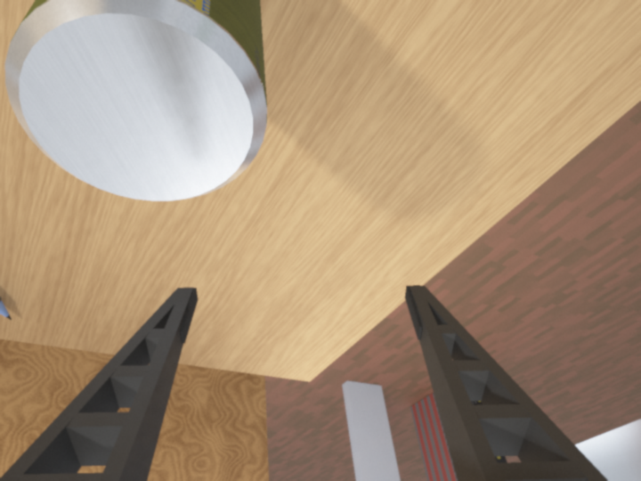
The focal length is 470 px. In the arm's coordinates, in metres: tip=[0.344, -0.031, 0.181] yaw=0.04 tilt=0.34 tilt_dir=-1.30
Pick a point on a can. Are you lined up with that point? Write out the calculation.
Can: pixel (142, 92)
Where the gripper would land: (275, 34)
Offset right in the picture ≈ -0.038 m
Offset up in the picture ≈ 0.047 m (measured in the arm's xy plane; from this camera angle, the point appears below the landing spot)
Picture right, in the arm's axes = (cos(yaw), sin(yaw)) = (cos(0.04), sin(0.04)) = (0.999, 0.040)
Picture up, in the arm's axes = (-sin(yaw), cos(yaw)) = (-0.040, 0.999)
Move = offset right × picture right + offset up × picture up = -0.038 × (0.999, 0.040) + 0.047 × (-0.040, 0.999) = (-0.040, 0.045) m
Goal = tip + move = (0.344, -0.031) + (-0.040, 0.045) = (0.304, 0.014) m
Length of the move = √((-0.040)² + 0.045²) = 0.060 m
Lined up (within 0.02 m)? 0.060 ≥ 0.02, so no
